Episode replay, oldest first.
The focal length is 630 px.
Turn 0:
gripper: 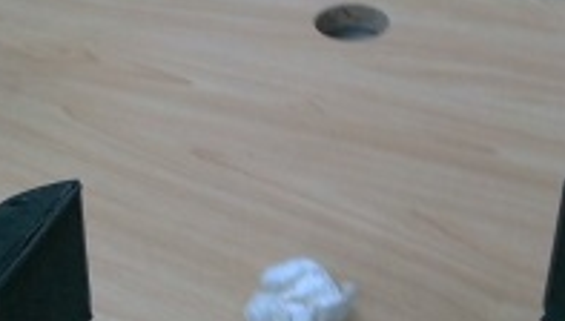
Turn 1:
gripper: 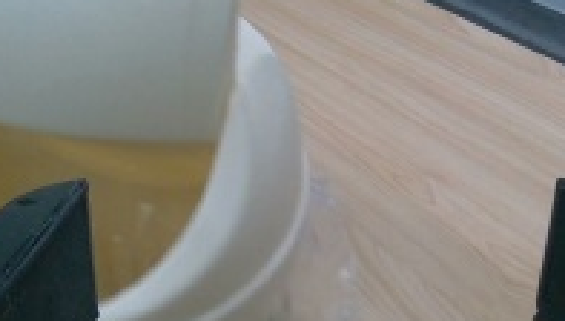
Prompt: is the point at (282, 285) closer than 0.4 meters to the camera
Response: yes

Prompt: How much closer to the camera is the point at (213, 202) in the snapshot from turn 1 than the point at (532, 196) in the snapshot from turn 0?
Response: 0.146 meters

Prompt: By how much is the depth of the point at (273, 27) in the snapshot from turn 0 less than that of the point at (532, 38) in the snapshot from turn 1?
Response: 1.181 meters

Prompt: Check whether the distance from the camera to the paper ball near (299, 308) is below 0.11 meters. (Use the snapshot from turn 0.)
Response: no

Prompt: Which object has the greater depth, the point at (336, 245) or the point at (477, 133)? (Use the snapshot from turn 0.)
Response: the point at (477, 133)

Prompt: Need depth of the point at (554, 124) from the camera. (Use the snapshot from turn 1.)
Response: 0.429 meters

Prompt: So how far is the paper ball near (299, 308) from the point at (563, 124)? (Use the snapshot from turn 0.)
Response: 0.197 meters

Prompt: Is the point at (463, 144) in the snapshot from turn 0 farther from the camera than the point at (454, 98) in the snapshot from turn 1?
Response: no

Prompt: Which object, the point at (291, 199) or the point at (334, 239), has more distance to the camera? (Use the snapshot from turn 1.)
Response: the point at (334, 239)

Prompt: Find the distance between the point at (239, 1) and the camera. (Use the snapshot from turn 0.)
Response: 0.462 meters

